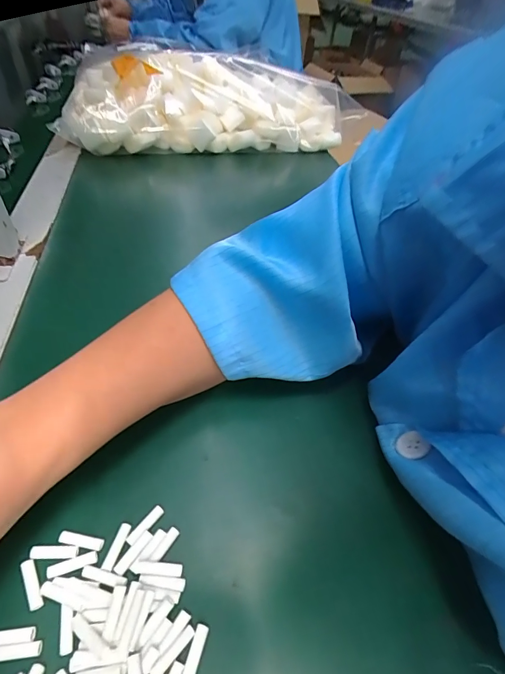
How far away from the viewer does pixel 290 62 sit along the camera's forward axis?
1150mm

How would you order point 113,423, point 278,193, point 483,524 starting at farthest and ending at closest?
point 278,193 > point 113,423 > point 483,524

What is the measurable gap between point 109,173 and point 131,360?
43.5cm

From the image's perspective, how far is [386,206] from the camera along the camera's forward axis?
19.9cm

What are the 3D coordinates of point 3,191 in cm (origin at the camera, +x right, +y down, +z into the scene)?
(-34.6, -20.3, 51.3)

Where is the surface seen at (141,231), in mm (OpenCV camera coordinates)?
(-183, -174, 607)

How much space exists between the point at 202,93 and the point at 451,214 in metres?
0.520

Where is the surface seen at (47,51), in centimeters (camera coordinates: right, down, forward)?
(-61.2, -85.3, 109.9)

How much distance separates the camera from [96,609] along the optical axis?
17.3cm

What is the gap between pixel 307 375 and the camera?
0.258 metres

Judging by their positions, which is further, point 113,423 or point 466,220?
point 113,423

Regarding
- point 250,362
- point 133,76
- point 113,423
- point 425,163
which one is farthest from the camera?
point 133,76

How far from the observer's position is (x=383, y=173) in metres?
0.207

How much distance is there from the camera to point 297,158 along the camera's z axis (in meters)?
0.607

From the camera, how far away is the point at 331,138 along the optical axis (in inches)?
25.10

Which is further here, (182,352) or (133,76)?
(133,76)

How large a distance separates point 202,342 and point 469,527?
16.3cm

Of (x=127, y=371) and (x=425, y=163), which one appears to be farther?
(x=127, y=371)

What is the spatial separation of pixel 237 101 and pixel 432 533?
24.65 inches

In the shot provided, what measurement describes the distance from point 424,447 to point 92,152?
0.578m

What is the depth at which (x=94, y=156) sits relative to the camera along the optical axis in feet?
1.746

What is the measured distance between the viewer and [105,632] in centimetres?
16.5

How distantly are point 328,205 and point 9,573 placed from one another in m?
0.261
